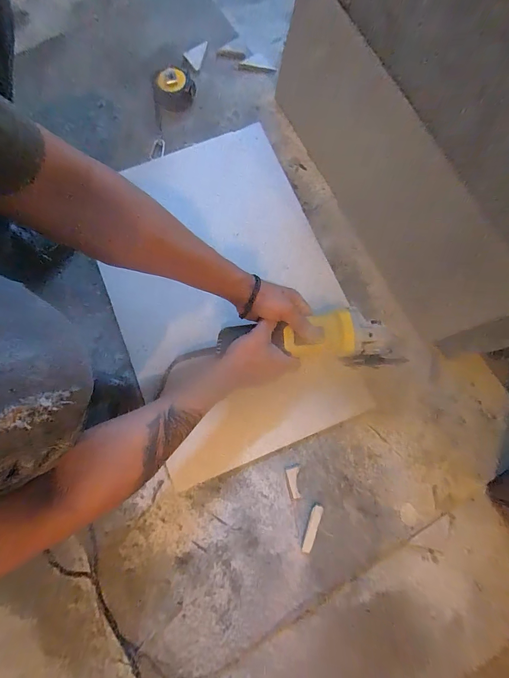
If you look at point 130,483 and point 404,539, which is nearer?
point 130,483

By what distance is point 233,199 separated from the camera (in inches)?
24.29

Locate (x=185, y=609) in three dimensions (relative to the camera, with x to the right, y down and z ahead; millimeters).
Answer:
(-105, 415, 473)

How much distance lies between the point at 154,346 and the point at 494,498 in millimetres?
618

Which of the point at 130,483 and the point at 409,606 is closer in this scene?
the point at 130,483

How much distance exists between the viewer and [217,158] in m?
0.628

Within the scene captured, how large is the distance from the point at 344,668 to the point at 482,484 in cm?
34.7

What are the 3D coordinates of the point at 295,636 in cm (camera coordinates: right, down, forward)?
(6.2, 45.0, 46.5)

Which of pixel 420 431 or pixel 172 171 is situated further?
pixel 172 171

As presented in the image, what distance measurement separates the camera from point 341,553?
48.4 cm

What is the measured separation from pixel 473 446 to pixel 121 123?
918mm

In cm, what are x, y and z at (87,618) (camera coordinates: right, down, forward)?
(-26.1, 43.8, 48.3)

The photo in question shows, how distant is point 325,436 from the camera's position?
0.514 metres

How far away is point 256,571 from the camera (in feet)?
1.586

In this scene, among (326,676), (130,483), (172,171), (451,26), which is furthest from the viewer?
(172,171)

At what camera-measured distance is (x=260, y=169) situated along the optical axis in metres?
0.624

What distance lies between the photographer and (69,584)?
0.489 m

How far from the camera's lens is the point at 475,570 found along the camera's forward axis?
488 mm

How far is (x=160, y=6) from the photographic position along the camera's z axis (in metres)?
0.750

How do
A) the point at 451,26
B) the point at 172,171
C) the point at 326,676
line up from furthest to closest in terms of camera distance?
the point at 172,171
the point at 326,676
the point at 451,26

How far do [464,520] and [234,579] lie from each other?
38.0 cm

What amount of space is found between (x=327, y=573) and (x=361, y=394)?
284 mm

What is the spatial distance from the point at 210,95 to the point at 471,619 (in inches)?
42.44
